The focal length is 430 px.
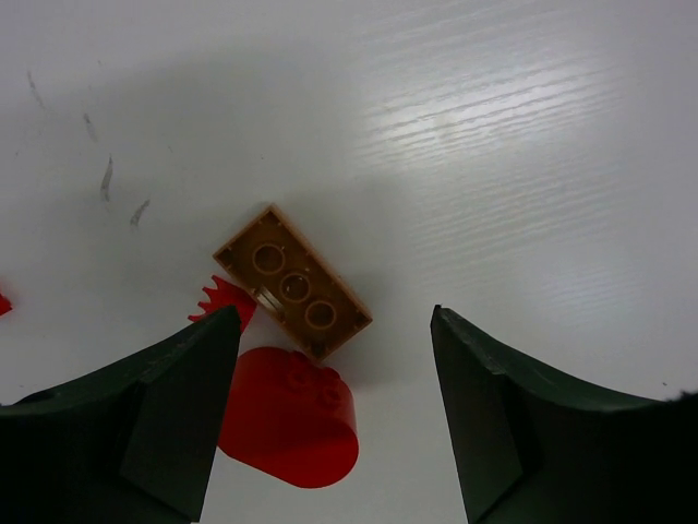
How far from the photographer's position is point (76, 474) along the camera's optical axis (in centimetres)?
6.3

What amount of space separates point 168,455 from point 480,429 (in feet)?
0.228

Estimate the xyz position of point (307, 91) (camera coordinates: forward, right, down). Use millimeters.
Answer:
(164, -18, -66)

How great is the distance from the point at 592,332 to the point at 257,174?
17.0 centimetres

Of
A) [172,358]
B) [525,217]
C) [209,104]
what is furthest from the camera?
[525,217]

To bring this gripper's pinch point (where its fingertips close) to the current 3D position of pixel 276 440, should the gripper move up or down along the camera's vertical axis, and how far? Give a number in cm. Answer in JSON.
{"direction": "down", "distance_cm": 5.3}

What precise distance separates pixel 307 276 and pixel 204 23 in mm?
102

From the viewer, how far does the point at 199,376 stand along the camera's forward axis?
0.367 feet

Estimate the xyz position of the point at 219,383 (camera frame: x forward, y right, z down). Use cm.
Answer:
(12.8, -4.0, 3.6)

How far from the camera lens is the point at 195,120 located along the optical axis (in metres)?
0.164

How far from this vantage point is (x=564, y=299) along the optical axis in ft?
0.645

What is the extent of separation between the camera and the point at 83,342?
18.9 centimetres

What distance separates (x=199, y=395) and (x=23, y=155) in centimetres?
12.8

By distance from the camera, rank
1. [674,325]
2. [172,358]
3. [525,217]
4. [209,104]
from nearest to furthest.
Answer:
1. [172,358]
2. [209,104]
3. [525,217]
4. [674,325]

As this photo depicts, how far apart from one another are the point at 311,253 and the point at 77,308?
0.106m

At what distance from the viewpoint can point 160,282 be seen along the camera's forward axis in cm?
18.3

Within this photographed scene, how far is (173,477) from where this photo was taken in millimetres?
96

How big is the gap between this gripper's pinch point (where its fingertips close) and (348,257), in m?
0.041

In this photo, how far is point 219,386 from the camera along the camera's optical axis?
12.8 cm

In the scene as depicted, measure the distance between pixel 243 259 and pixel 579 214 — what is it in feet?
0.476

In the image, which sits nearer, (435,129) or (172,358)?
(172,358)

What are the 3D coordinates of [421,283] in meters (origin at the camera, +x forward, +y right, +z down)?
(0.190, 0.030, 0.009)

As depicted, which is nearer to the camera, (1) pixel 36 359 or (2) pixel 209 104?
(2) pixel 209 104

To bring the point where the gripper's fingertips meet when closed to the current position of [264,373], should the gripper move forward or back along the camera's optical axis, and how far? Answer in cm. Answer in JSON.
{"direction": "forward", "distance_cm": 2.4}

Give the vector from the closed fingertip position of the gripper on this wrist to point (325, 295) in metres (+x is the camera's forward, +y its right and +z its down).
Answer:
(0.031, -0.005, -0.005)

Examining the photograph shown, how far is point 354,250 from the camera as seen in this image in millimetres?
184

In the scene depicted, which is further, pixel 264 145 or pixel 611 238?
pixel 611 238
